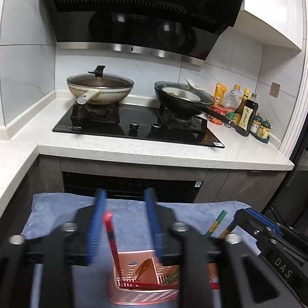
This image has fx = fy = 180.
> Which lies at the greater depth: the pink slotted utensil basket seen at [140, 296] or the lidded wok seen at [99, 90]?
The lidded wok is farther.
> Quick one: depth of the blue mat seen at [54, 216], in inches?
14.8 inches from the camera.
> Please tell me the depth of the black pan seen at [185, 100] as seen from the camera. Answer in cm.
I'd say 74.8 centimetres.
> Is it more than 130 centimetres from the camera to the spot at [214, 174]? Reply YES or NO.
NO.
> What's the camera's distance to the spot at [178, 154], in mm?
It's 665 millimetres away.
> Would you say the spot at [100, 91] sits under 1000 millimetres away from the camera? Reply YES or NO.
YES.
